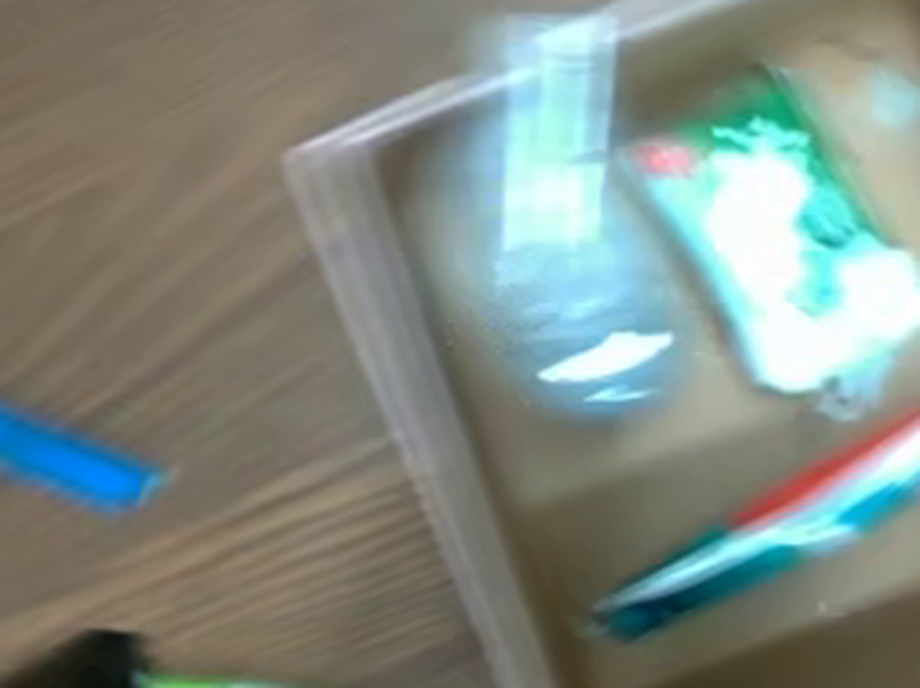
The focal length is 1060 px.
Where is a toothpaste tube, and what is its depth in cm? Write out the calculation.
Location: (853, 493)
Endpoints: (790, 479), (832, 549)
Size in the image = sqrt((832 - 790)^2 + (549 - 479)^2) = 82 px
Real size: about 2.6 cm
Distance from the camera = focal length * real size / size in the image = 1060 * 2.6 / 82 = 33.6 cm
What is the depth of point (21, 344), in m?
0.369
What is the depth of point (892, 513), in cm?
35.0
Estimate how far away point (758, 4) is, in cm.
27.4
